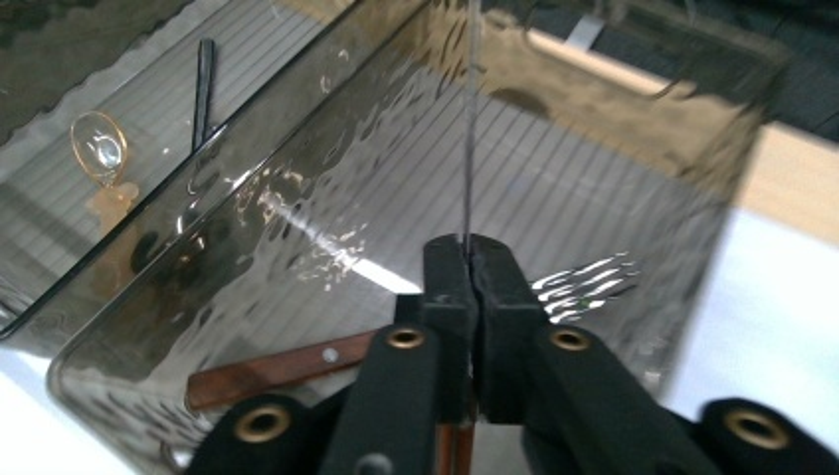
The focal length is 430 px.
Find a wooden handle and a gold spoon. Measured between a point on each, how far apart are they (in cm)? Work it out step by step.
Wooden handle: at (278, 369), depth ~ 18.3 cm
Gold spoon: at (101, 149), depth ~ 25.1 cm
Offset across the image ~ 16.6 cm
Depth offset = 25.1 - 18.3 = 6.8 cm
Distance = sqrt(offset across the image**2 + depth offset**2) = sqrt(16.6**2 + 6.8**2) = 17.9 cm
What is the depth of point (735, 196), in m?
0.155
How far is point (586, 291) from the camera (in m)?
0.212
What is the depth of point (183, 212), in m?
0.164
